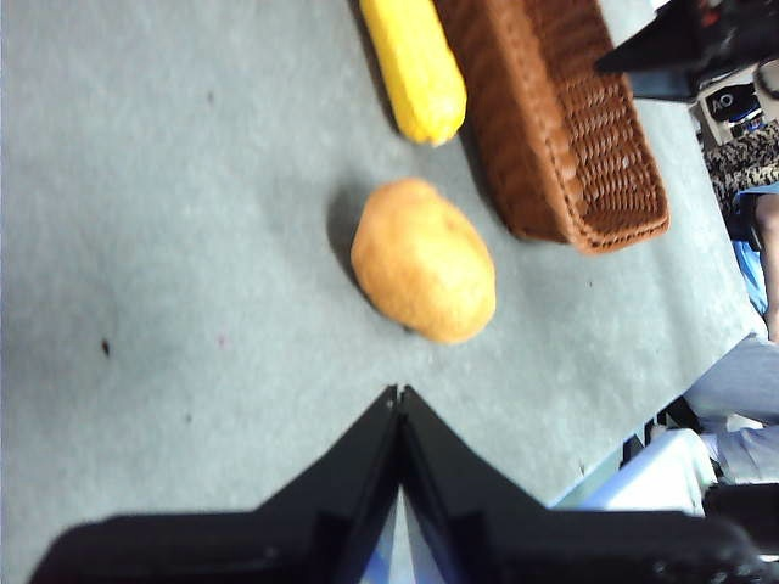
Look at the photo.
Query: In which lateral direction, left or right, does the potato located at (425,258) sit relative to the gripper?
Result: The answer is right.
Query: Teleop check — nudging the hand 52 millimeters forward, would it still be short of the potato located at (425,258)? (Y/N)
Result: Y
